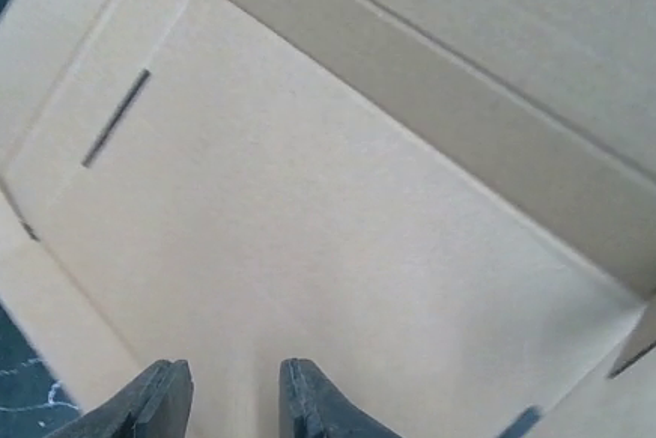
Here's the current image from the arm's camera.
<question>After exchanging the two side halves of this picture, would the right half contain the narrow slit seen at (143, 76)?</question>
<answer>yes</answer>
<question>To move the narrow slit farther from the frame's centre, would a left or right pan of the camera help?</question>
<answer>right</answer>
